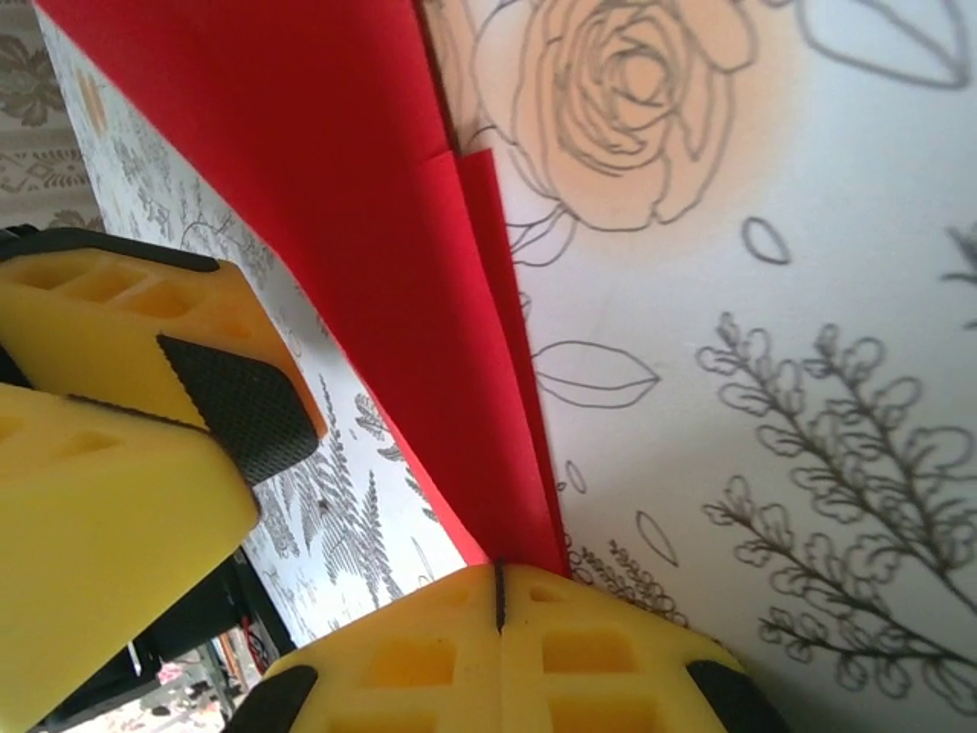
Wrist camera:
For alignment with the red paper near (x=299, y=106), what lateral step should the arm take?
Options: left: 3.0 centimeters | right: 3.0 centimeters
left: 3.0 centimeters

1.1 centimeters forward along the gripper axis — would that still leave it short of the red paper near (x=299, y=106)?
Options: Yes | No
Yes

